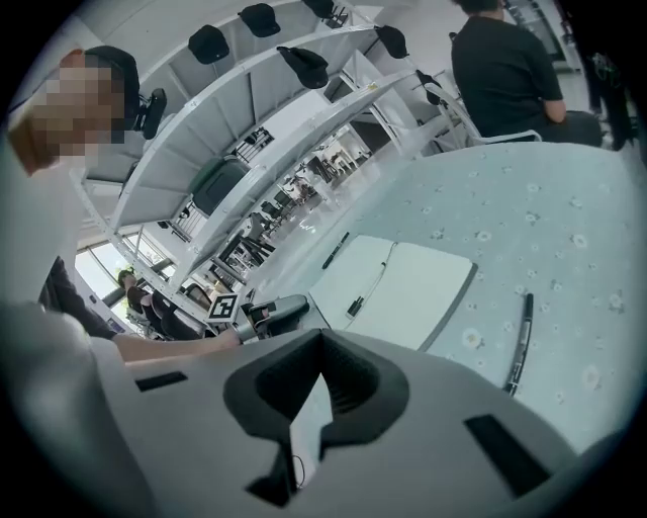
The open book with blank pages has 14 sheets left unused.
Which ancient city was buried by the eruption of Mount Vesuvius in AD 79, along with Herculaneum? Pompeii was buried by the eruption along with Herculaneum.
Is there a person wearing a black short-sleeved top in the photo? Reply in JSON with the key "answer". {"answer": "yes"}
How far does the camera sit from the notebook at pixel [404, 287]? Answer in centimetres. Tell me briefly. Roughly 20.8 centimetres.
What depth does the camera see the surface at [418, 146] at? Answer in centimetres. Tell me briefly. Looks like 69.0 centimetres.
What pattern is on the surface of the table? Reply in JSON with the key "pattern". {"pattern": "floral"}
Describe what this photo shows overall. A wide fisheye view shows a table with a pale floral covering, holding an open notebook and some dark pen-like items. White shelves with black caps stand behind it, and people are nearby in a bright indoor space. Part of a grey and black gripper fills the bottom of the view.
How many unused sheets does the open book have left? The open book has 14 sheets left unused.
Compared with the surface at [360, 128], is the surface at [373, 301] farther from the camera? No
